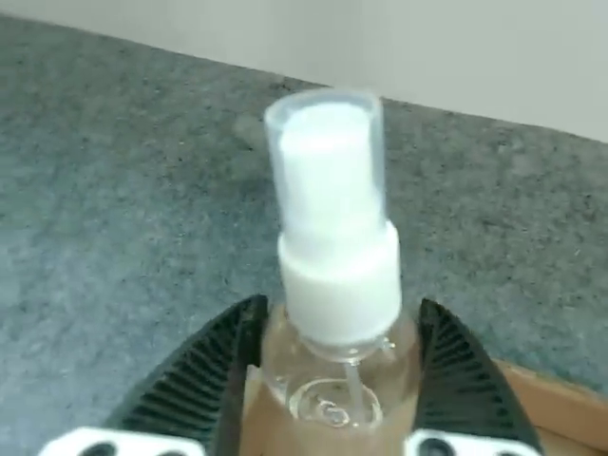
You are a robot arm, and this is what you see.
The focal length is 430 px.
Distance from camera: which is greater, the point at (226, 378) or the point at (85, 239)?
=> The point at (85, 239) sits farther back.
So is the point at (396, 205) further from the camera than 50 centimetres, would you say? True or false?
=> False.
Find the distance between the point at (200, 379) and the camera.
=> It's about 8.9 centimetres away.
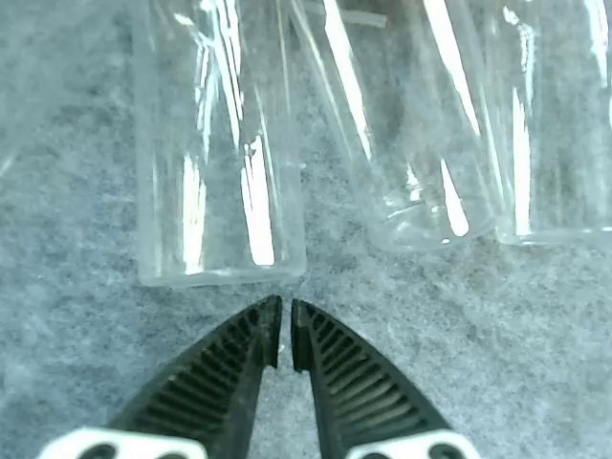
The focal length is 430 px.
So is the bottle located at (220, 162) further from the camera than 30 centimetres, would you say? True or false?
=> False.
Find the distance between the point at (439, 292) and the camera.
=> It's about 13.8 centimetres away.
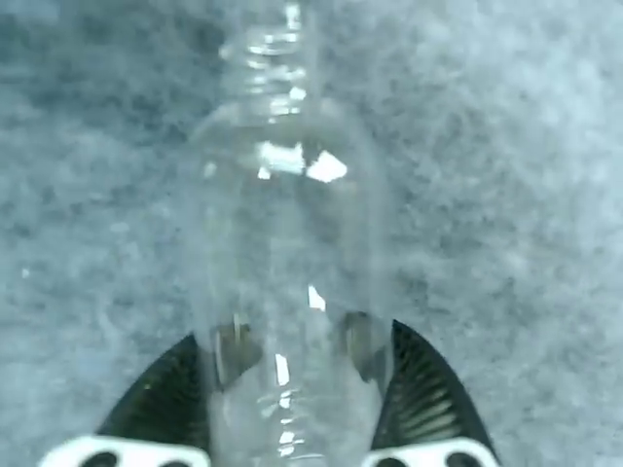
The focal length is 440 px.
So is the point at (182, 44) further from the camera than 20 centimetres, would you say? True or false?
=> False.
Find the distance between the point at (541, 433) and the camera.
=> It's about 11.4 centimetres away.
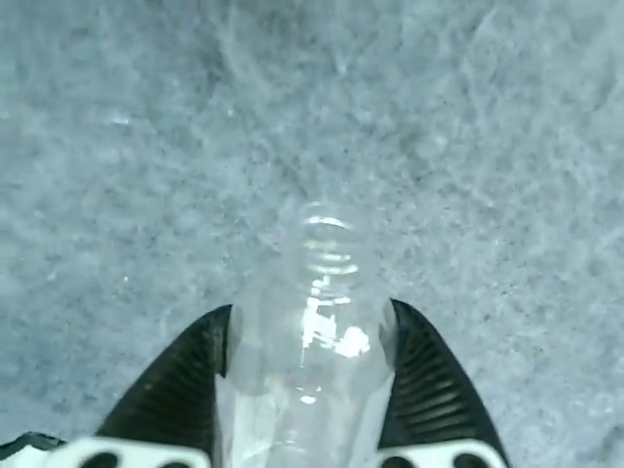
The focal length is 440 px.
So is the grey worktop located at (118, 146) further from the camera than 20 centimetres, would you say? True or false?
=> False.
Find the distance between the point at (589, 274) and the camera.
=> It's about 17.2 centimetres away.
